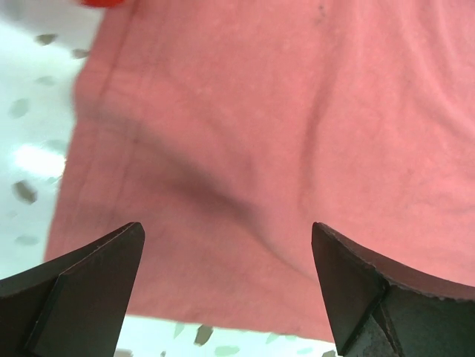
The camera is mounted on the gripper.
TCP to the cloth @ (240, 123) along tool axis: 7.3 cm.
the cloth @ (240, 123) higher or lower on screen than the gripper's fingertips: Higher.
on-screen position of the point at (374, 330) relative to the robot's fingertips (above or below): Below.
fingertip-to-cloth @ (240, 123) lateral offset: 0.7 cm to the right.
